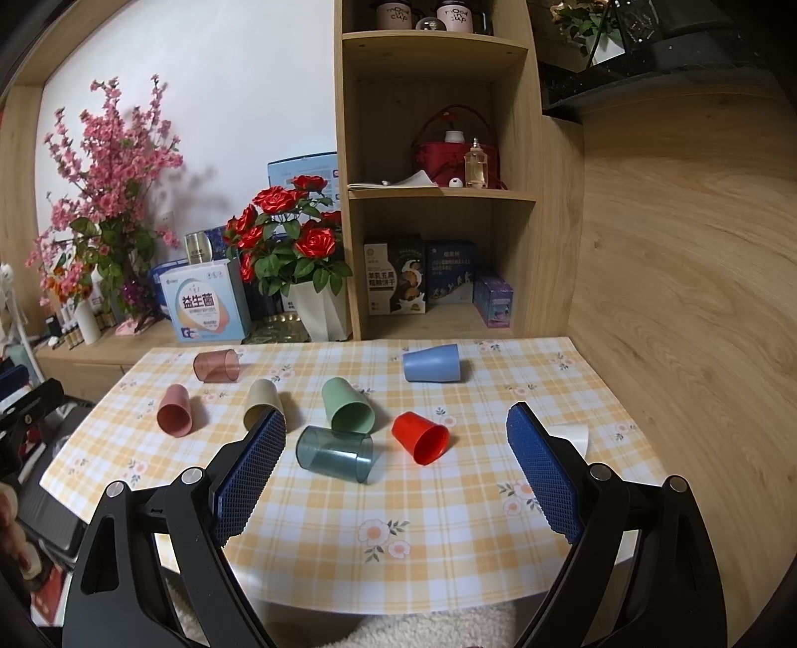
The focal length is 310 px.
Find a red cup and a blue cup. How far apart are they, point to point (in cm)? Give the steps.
Red cup: pixel (421, 437), depth ≈ 43.6 cm
Blue cup: pixel (432, 362), depth ≈ 56.9 cm
Offset in the image plane ≈ 10.4 cm
Depth offset = 56.9 − 43.6 = 13.3 cm
Distance = √(offset in the image plane² + depth offset²) = √(10.4² + 13.3²) = 16.9 cm
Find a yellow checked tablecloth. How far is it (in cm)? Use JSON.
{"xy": [448, 498], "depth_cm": 35.9}
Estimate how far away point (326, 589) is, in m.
0.246
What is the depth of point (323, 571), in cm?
26.7
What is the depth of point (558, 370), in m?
0.601
